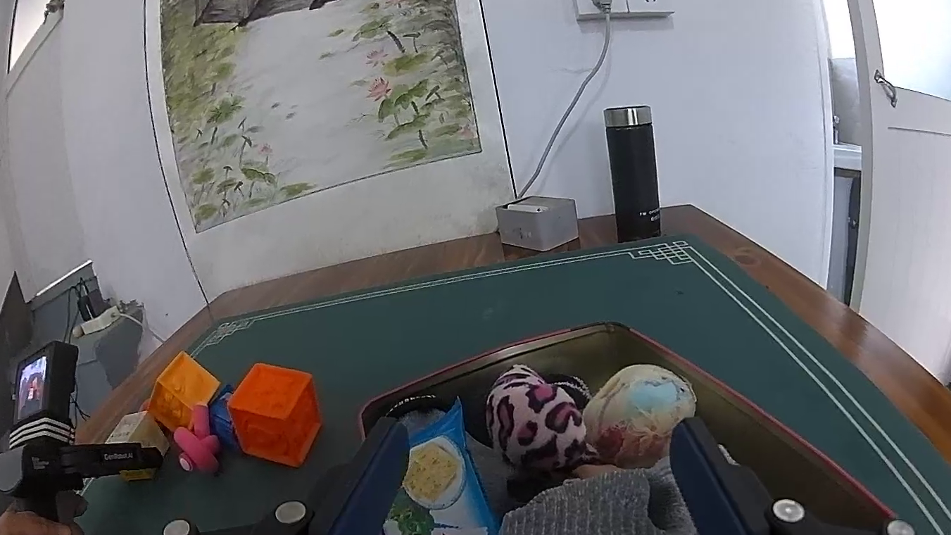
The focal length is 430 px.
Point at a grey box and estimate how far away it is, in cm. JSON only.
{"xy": [540, 224], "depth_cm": 60.6}
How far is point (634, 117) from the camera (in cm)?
55.3
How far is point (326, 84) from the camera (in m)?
0.629
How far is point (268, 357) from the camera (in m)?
0.441
